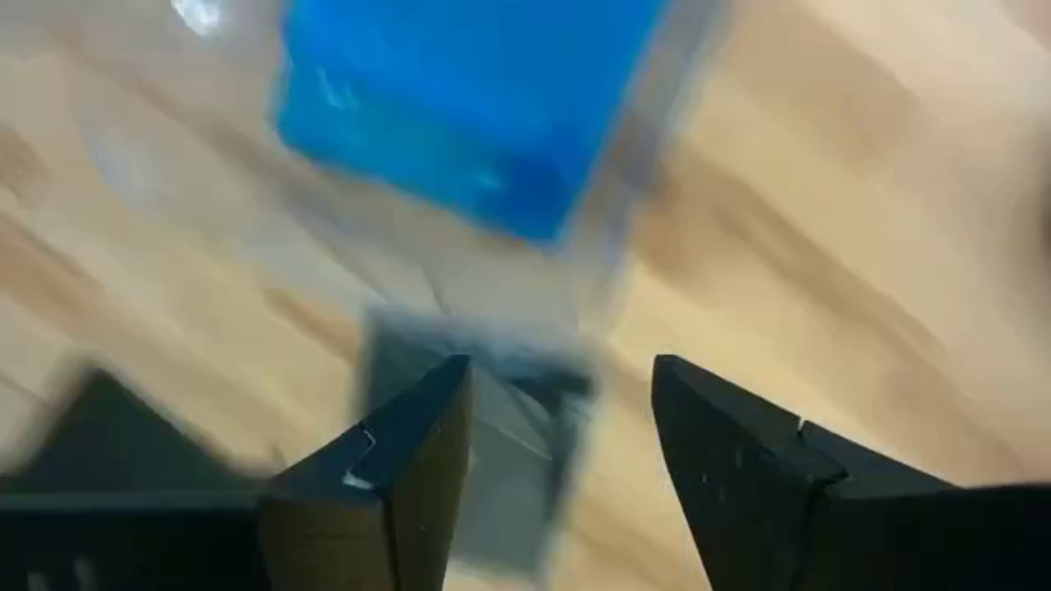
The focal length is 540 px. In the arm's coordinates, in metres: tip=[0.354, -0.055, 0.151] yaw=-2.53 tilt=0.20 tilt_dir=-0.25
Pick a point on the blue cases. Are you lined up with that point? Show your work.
Blue cases: at (468, 99)
Going straight down, the gripper lands at: (589, 267)
Error right in the image ≈ -0.049 m
Error up in the image ≈ 0.075 m
Image right, in the arm's axes = (cos(yaw), sin(yaw)) = (cos(-2.53), sin(-2.53)) = (-0.819, -0.574)
Image up, in the arm's axes = (-sin(yaw), cos(yaw)) = (0.574, -0.819)
Move = error right × image right + error up × image up = -0.049 × (-0.819, -0.574) + 0.075 × (0.574, -0.819) = (0.083, -0.033) m
New position = tip + move = (0.354, -0.055) + (0.083, -0.033) = (0.437, -0.088) m
Length of the move = √(0.083² + (-0.033)²) = 0.089 m
Lined up (within 0.02 m)? 0.089 ≥ 0.02, so no
